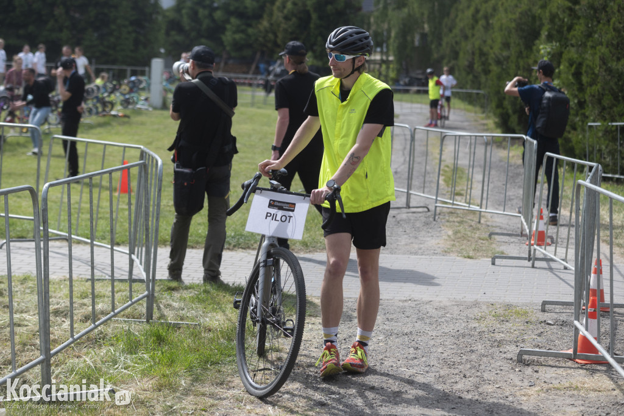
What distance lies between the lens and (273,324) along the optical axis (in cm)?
403

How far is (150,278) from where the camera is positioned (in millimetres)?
5348

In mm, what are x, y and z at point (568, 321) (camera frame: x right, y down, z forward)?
(1930, 854, 5324)

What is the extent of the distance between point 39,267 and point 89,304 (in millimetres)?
1808

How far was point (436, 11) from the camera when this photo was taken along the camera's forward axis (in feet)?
159

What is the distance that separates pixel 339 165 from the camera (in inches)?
161

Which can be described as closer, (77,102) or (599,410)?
(599,410)

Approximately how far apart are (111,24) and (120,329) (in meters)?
54.7

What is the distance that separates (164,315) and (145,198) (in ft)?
2.95

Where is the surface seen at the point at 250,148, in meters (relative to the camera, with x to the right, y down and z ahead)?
(-1.53, -1.48, 17.53)

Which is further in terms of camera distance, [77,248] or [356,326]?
[77,248]

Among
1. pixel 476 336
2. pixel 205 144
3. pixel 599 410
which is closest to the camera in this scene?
pixel 599 410

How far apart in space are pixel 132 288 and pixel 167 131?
15.0 meters

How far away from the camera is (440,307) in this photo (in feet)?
18.7

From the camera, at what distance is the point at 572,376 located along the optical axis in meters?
4.31

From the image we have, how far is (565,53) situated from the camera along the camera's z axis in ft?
45.6

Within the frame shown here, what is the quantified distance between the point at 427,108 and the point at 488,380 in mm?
30659

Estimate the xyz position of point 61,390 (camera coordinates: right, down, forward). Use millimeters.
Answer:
(-1414, 1027, 3986)

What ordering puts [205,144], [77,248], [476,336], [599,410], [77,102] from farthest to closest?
[77,102]
[77,248]
[205,144]
[476,336]
[599,410]

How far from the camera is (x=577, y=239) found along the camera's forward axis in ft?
14.9

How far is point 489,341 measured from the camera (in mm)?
4906

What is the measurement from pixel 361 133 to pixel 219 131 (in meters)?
2.29

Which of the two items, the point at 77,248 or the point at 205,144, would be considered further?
the point at 77,248
